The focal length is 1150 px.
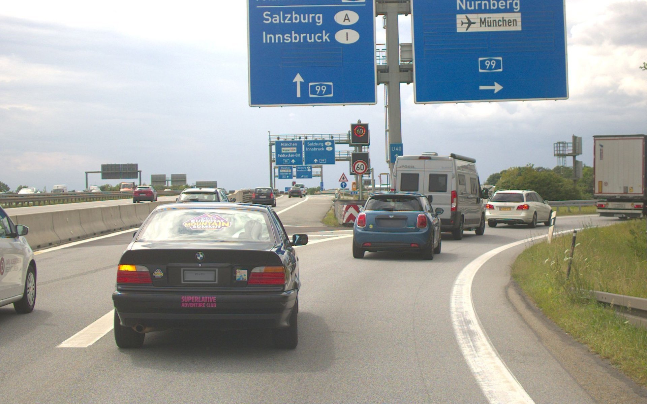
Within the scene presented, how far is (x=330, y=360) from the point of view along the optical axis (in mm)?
10126

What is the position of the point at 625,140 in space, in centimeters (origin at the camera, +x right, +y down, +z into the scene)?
(1435, -271, 5448)

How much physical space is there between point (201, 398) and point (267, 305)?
4.78 ft

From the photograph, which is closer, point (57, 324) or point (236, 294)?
point (236, 294)

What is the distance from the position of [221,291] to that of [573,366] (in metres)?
3.06

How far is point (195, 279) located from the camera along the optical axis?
32.0 ft

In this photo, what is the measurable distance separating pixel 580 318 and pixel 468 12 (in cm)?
4066

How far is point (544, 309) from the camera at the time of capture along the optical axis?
47.5 feet

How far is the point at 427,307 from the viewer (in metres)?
14.5

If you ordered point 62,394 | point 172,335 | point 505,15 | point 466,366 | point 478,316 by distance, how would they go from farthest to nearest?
point 505,15 > point 478,316 > point 172,335 > point 466,366 > point 62,394

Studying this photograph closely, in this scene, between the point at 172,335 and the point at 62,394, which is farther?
the point at 172,335

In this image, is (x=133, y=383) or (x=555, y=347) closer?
(x=133, y=383)

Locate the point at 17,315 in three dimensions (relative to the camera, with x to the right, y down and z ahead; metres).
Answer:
(-3.29, 1.27, 12.50)

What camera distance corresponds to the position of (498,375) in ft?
30.5

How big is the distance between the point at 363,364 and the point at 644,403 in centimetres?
253

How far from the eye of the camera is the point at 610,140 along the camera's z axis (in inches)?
2163

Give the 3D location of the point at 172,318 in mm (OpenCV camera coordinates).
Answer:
(-1244, 1004, 9673)

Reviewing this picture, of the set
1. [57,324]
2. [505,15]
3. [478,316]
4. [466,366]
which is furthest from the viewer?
[505,15]

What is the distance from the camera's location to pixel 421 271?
69.4 ft

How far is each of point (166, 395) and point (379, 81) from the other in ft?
145

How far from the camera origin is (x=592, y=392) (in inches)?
338

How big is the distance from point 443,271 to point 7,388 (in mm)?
13338

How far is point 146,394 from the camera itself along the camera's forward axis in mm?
8532
